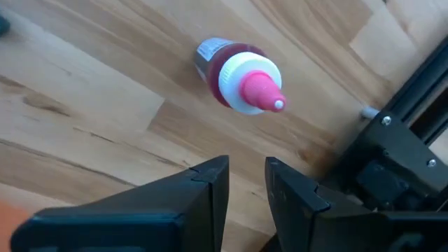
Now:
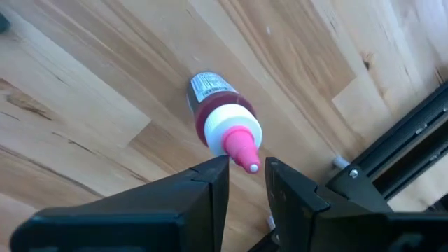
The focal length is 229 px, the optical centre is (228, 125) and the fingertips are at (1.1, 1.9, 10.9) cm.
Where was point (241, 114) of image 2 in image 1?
[254, 57]
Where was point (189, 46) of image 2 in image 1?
[188, 13]
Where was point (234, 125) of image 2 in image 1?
[248, 71]
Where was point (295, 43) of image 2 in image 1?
out of view
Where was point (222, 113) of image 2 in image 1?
[233, 61]
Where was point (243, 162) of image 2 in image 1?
[266, 101]
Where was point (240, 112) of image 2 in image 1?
[252, 56]
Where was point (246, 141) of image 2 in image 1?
[265, 82]
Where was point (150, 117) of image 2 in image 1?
[163, 96]
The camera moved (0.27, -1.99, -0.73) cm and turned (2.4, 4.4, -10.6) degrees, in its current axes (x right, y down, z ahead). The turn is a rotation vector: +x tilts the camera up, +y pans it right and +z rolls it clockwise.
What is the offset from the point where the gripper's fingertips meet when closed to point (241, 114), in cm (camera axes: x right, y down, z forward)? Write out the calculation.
In image 1: (254, 57)
Lens distortion: small
Without the rotation = (254, 57) rotated by (-2.4, -4.4, 10.6) degrees = (247, 72)
Disparity in y = 72 - 114 = -42 px
Pixels from centre = 72 - 125 = -53 px
Depth = (focal length * move down - pixels from centre * move ahead) / disparity = (229 * (-1.99) - (-53) * (-0.73)) / (-42) = (-455.71 - 38.69) / (-42) = -494.4 / (-42) = 11.8 cm
Right of the camera = (x - centre x) * depth / focal length = (241 - 228) * 11.8 / 229 = 0.7 cm
Down from the camera = (y - centre y) * depth / focal length = (114 - 125) * 11.8 / 229 = -0.6 cm
From the fingertips = (right, down, depth) - fingertips = (0.7, -0.6, 11.8) - (1.1, 1.9, 10.9) = (-0.4, -2.5, 0.9) cm
Between the fingers? no
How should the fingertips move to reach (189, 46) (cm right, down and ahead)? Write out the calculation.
In image 1: (188, 13)
Lens distortion: small
Without the rotation = (188, 13) rotated by (-2.4, -4.4, 10.6) degrees = (191, 16)
Disparity in y = 16 - 46 = -30 px
Pixels from centre = 16 - 125 = -109 px
Depth = (focal length * move down - pixels from centre * move ahead) / disparity = (229 * (-1.99) - (-109) * (-0.73)) / (-30) = (-455.71 - 79.57) / (-30) = -535.28 / (-30) = 17.8 cm
Right of the camera = (x - centre x) * depth / focal length = (189 - 228) * 17.8 / 229 = -3.0 cm
Down from the camera = (y - centre y) * depth / focal length = (46 - 125) * 17.8 / 229 = -6.1 cm
From the fingertips = (right, down, depth) - fingertips = (-3.0, -6.1, 17.8) - (1.1, 1.9, 10.9) = (-4.1, -8.0, 6.9) cm
Between the fingers? no
